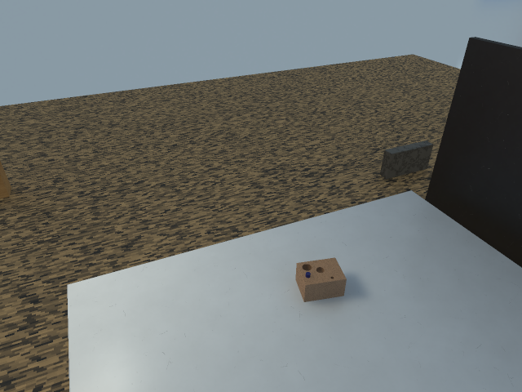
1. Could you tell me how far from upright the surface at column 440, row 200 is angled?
0°.
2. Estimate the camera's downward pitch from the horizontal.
33°.
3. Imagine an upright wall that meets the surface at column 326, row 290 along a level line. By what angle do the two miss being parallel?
0°.
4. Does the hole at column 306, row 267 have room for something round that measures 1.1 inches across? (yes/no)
No.
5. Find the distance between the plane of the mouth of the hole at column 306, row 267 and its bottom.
0.5 inches.
